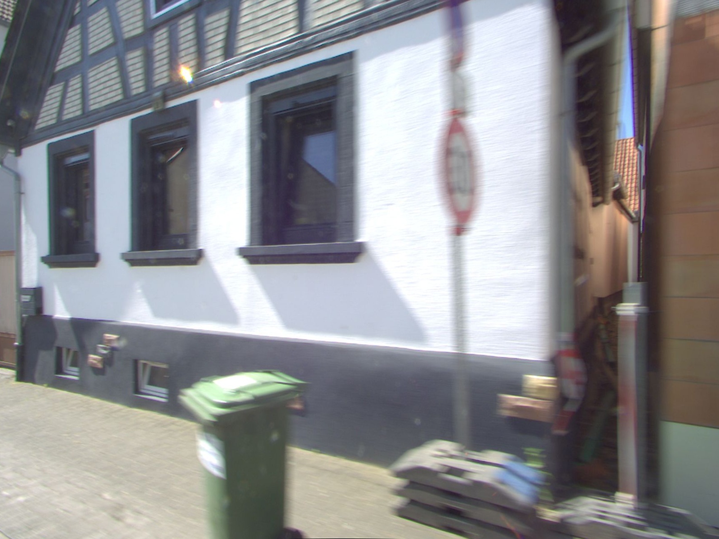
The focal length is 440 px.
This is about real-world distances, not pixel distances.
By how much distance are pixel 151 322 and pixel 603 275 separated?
39.5ft

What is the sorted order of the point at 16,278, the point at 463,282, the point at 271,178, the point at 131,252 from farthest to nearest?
the point at 16,278 > the point at 131,252 > the point at 271,178 > the point at 463,282

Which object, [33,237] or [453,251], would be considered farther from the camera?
[33,237]

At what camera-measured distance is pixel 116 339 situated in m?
4.93

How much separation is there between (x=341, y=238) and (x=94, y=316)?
142 inches

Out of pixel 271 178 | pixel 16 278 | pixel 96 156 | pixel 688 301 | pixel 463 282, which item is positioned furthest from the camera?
pixel 16 278

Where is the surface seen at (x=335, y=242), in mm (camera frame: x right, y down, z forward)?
(-208, -219, 3741)

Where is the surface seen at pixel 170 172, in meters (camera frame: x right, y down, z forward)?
(-2.20, -1.08, 5.06)

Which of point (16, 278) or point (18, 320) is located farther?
point (16, 278)

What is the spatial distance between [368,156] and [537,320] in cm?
167

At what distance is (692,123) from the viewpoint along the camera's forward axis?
2.80 m

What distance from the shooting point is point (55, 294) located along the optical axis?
5743mm

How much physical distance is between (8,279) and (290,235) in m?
5.88

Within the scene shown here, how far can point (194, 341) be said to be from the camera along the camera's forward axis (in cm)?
429

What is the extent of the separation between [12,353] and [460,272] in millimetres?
7471

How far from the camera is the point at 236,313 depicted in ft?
13.4

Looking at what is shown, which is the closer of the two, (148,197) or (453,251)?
(453,251)

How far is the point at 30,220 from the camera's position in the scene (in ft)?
19.9

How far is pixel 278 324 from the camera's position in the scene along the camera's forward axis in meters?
3.84

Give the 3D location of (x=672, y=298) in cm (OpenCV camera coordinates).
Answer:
(202, 18, 295)

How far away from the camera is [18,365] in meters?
5.99

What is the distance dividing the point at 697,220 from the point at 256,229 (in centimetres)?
317

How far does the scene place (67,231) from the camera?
574 cm
